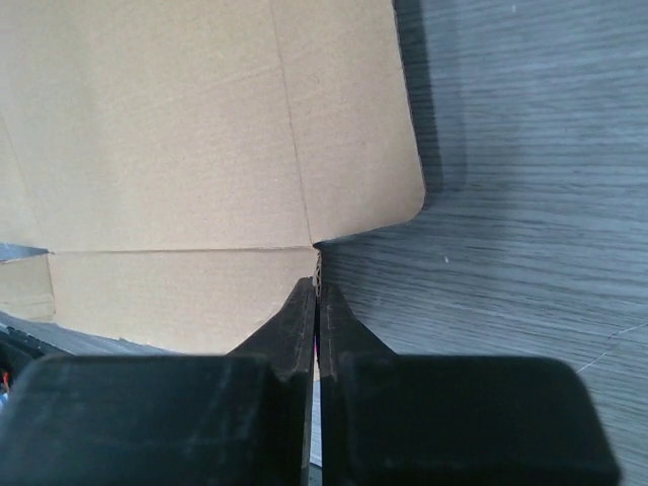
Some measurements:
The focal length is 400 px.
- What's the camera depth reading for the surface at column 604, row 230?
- I'd estimate 4.8in.
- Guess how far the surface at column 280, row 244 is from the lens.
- Looks like 7.4in.
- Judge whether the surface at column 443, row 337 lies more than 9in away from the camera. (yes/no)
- No
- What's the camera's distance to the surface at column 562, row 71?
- 4.5in, roughly.
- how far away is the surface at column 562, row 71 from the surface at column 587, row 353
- Roughly 3.6in.
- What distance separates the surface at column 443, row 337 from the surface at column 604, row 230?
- My estimate is 2.7in.
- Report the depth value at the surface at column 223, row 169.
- Somewhere near 7.6in.
